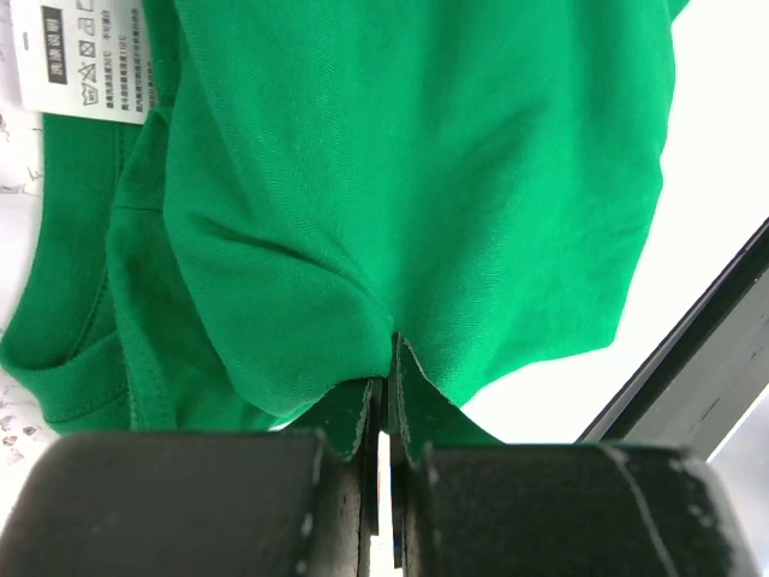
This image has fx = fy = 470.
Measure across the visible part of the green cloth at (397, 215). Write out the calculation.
Real size ~ 21.4 cm
Endpoints: (43, 215), (651, 215)
Apparent size = 651 - 43 = 608 px
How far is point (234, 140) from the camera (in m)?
0.11
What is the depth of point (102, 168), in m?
0.13
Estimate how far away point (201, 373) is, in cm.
13.5
